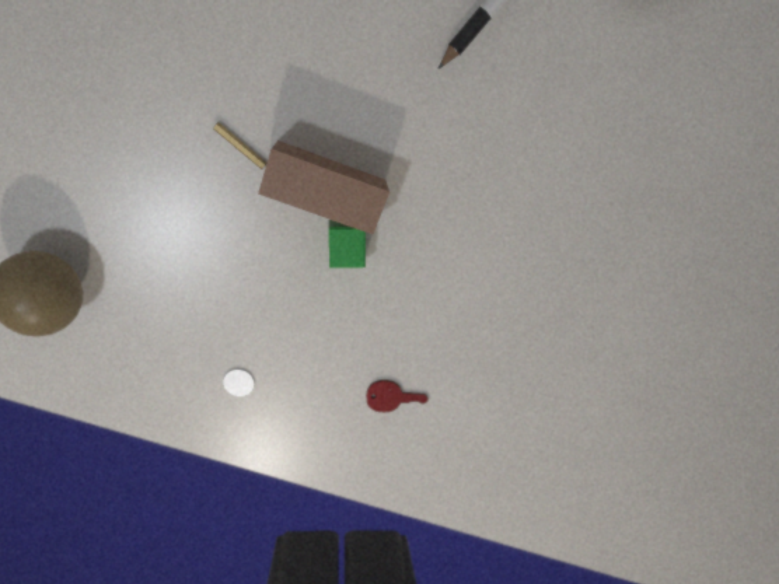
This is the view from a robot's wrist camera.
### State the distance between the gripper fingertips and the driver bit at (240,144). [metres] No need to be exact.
0.32m

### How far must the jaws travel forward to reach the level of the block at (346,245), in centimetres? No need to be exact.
30cm

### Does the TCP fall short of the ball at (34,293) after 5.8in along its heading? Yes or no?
Yes

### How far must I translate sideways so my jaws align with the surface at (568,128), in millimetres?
144mm right

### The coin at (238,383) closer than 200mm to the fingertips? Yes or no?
No

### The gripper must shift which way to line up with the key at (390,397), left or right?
Right

